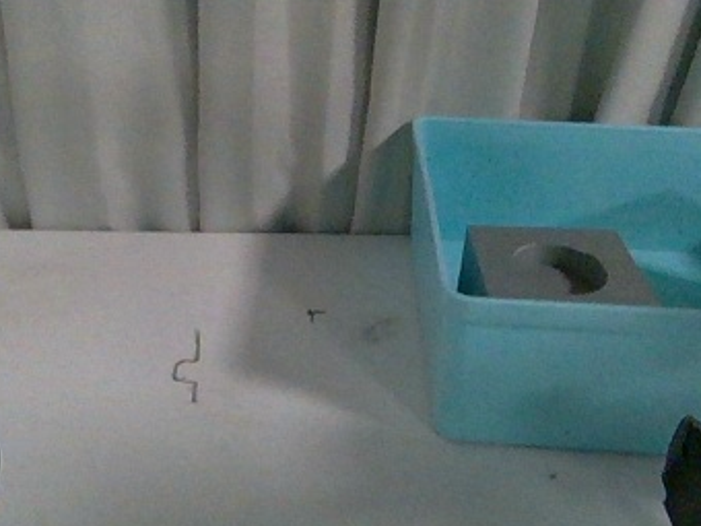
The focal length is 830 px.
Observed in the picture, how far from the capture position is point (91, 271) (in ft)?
1.94

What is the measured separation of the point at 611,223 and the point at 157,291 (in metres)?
0.34

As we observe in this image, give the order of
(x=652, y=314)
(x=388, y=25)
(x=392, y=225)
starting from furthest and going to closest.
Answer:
(x=392, y=225) > (x=388, y=25) > (x=652, y=314)

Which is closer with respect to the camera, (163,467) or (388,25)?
(163,467)

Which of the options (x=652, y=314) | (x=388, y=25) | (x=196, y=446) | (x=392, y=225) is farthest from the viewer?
(x=392, y=225)

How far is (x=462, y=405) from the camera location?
0.46 m

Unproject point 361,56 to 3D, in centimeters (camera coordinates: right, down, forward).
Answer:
(0.7, -14.3, 57.7)

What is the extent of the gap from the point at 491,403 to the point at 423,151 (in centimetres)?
17.9

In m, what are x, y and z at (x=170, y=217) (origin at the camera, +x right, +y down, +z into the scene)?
(-0.143, -0.036, 0.641)

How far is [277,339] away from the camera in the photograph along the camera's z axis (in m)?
0.54

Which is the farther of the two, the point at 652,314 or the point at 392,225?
the point at 392,225

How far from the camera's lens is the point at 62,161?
59.5cm

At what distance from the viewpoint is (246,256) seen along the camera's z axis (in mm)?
622

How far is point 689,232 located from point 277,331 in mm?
329

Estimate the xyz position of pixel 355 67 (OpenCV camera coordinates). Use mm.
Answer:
(3, -137, 579)

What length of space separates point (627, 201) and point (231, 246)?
0.30 metres

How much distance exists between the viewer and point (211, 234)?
0.65m

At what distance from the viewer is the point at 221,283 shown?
59.0 cm

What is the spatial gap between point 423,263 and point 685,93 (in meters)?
0.25

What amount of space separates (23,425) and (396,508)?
216 mm

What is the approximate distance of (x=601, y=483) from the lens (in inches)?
18.13

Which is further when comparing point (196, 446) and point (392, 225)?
point (392, 225)

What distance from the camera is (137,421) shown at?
18.44 inches
